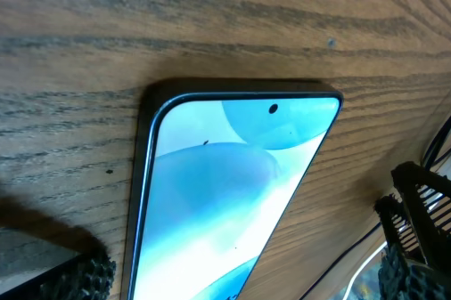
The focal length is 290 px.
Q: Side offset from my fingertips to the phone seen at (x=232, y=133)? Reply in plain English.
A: 0.4 centimeters left or so.
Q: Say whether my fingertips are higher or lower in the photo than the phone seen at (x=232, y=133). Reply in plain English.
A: The fingertips are lower in the photo.
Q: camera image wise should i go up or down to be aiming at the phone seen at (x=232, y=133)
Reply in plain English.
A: Move the hand up.
